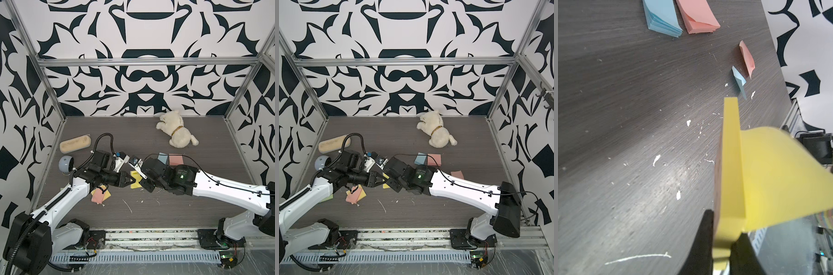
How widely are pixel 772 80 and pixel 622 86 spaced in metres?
0.479

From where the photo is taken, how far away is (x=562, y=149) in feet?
0.535

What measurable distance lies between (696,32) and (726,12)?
0.150 m

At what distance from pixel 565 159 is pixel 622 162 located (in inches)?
1.88

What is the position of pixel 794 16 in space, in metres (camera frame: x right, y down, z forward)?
(0.369, -0.422, 0.507)

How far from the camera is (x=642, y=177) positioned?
0.204 m

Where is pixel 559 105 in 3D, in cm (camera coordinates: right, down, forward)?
(-12.5, -2.9, 16.4)

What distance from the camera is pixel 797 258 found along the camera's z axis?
46.2 centimetres

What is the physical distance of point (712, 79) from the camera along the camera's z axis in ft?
0.985

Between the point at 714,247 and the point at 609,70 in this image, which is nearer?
the point at 714,247

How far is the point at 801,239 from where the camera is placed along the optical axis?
0.500 metres

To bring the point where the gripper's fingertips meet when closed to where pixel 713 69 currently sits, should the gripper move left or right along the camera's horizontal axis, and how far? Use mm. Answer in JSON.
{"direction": "right", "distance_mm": 24}

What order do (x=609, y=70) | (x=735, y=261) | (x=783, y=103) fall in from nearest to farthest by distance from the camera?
(x=735, y=261) < (x=609, y=70) < (x=783, y=103)

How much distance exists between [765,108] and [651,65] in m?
0.347

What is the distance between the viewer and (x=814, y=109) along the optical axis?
0.609 m

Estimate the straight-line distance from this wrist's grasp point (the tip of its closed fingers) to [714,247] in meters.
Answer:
0.026

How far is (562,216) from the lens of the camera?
0.160m

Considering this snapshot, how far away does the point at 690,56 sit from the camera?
27.0 cm

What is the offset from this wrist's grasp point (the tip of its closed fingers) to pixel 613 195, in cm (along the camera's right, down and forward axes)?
(-10.1, 1.1, 8.8)

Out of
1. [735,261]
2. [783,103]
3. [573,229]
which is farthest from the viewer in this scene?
[783,103]

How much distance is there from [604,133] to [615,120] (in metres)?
0.018

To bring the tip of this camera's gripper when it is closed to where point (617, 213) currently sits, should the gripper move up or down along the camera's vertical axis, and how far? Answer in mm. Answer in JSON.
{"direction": "down", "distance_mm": 29}

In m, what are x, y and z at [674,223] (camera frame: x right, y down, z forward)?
(-0.026, 0.111, 0.225)

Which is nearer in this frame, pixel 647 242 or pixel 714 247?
pixel 714 247

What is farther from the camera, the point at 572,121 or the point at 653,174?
the point at 653,174

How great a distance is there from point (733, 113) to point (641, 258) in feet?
0.654

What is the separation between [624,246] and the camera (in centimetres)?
18.6
